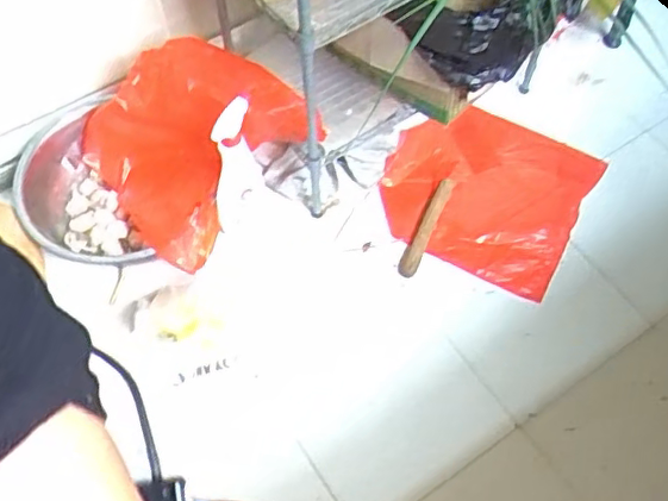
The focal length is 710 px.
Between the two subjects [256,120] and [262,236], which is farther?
[262,236]

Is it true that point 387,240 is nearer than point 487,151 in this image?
Yes

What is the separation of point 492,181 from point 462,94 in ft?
1.060

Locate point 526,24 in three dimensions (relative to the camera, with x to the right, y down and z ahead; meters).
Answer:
(0.311, -0.365, 1.140)

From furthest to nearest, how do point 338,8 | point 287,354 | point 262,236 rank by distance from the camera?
1. point 262,236
2. point 287,354
3. point 338,8

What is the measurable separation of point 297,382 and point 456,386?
29.0 centimetres

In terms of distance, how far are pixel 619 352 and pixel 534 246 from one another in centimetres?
26.8

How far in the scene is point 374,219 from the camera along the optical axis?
4.917ft

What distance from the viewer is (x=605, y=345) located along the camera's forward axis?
1.289 meters

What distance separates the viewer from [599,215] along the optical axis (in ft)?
4.848

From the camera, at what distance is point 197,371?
1236 millimetres

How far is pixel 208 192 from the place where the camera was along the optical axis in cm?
134.5

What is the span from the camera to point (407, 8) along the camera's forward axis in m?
1.194

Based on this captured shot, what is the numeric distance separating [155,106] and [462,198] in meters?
0.677

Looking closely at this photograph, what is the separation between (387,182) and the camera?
61.93 inches

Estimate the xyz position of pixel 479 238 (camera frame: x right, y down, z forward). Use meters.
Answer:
(0.298, -0.024, 1.451)

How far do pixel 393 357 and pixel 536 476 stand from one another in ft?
1.075

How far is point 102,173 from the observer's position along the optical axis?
1.532 m

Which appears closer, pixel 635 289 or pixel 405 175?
pixel 635 289

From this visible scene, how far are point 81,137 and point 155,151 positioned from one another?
0.706ft

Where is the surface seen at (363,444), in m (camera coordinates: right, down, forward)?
(0.051, 0.331, 1.205)

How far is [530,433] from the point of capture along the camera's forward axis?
3.973 ft

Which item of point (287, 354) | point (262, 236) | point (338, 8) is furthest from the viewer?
point (262, 236)
